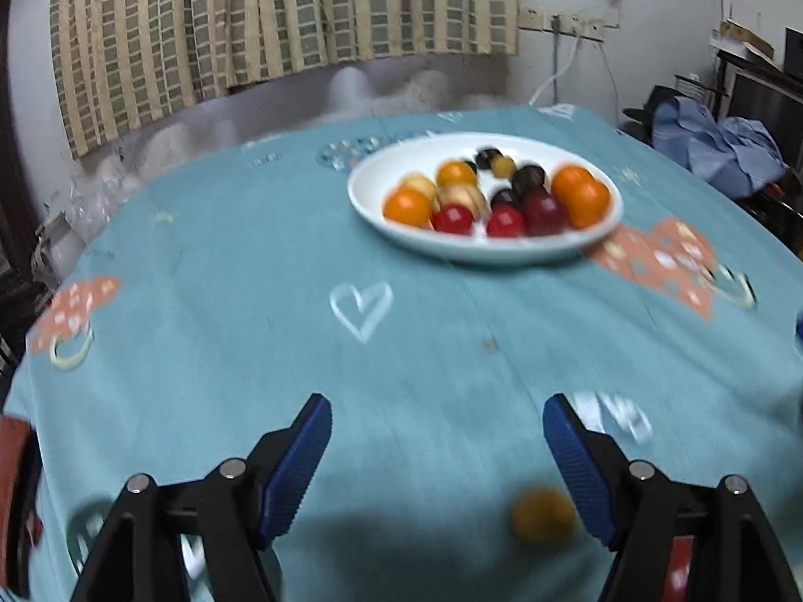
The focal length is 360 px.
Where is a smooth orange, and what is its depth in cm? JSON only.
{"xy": [405, 207], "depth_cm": 26.1}
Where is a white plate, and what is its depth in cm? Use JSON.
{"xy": [382, 170], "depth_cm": 35.5}
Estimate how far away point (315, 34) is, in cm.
68.1
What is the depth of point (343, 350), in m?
0.210
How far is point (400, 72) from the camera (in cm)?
90.8
